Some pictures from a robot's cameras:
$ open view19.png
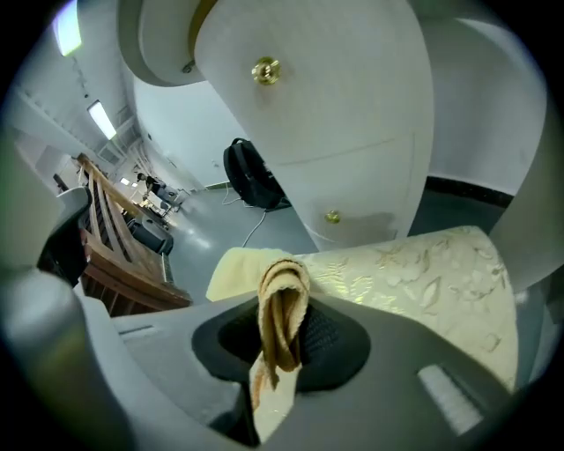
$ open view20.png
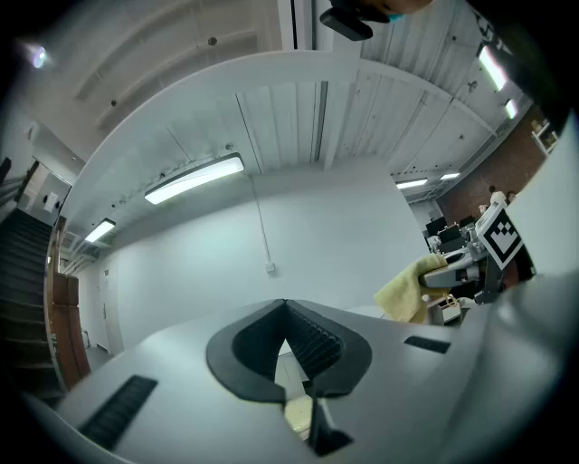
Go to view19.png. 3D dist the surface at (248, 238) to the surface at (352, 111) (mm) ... 941
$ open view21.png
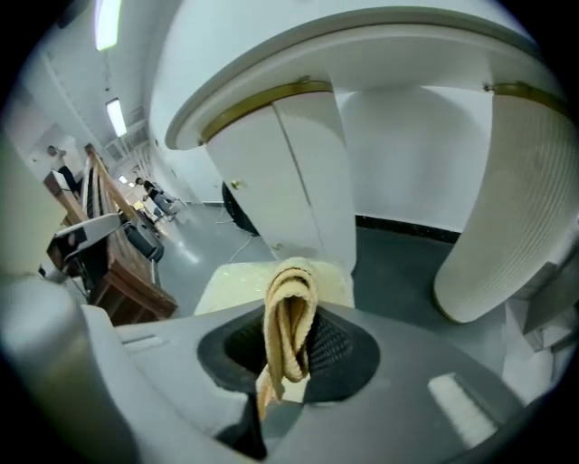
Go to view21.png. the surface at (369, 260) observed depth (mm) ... 658
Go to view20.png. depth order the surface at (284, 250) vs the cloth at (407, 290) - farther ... surface at (284, 250)
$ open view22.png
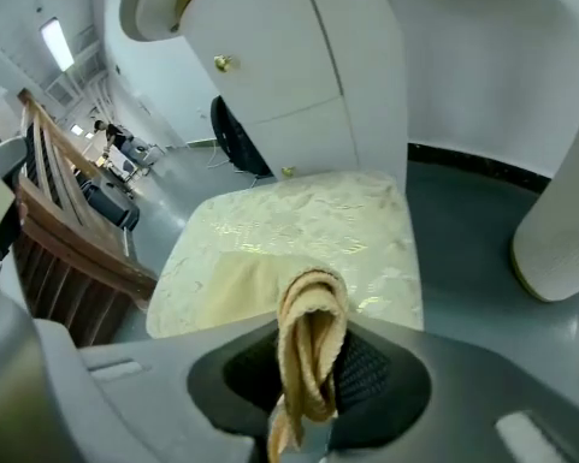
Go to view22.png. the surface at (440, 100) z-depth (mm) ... 395
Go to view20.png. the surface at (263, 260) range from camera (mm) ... 1380
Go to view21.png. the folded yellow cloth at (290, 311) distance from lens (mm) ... 92
